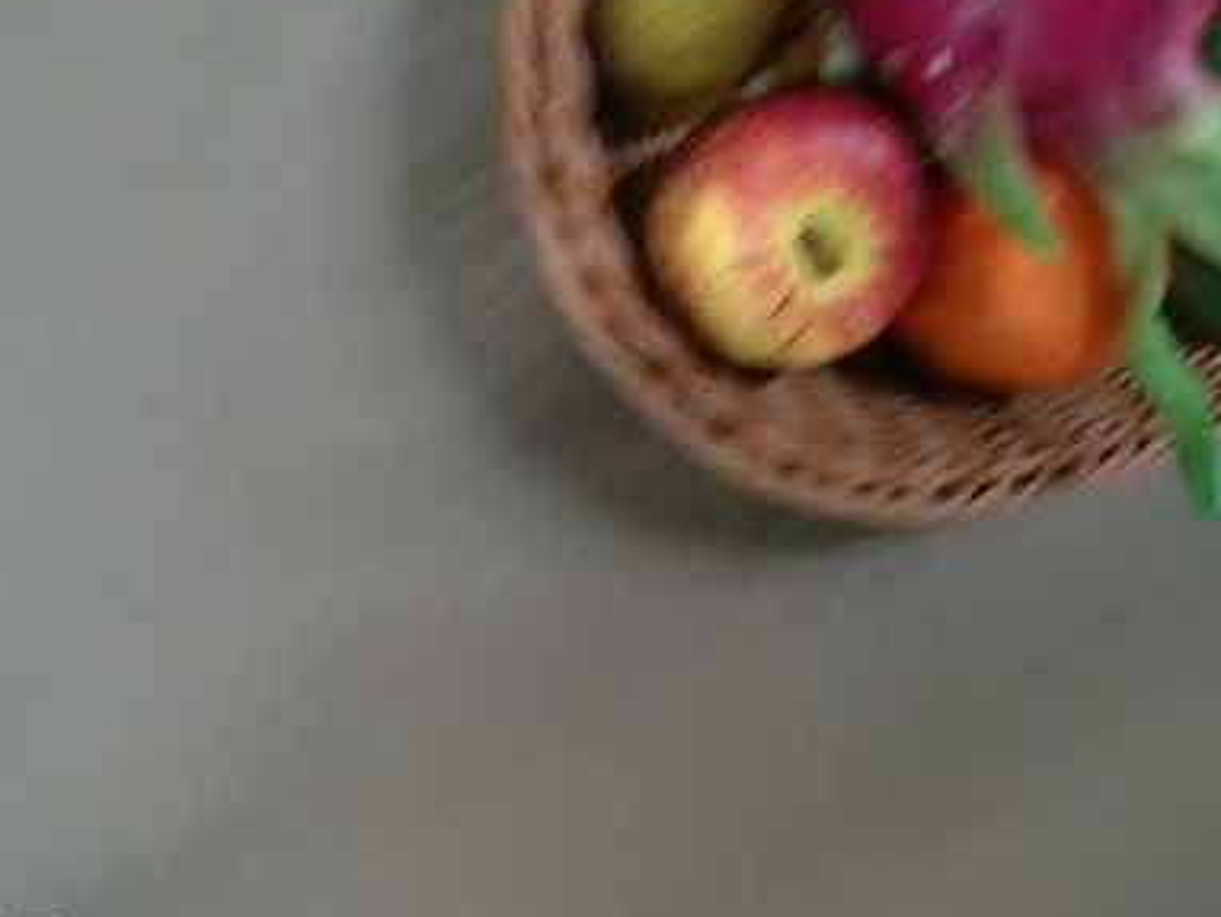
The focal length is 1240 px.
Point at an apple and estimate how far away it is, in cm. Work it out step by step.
Position in the image: (784, 234)
Opposite edges: (665, 293), (923, 164)
Apparent span = sqrt((923 - 665)**2 + (293 - 164)**2) = 288 px
True span ~ 7.2 cm
Depth = focal length * true span / apparent span = 1240 * 7.2 / 288 = 31.0 cm
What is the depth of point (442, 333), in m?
0.370
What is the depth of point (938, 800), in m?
0.430
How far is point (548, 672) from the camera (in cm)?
39.5
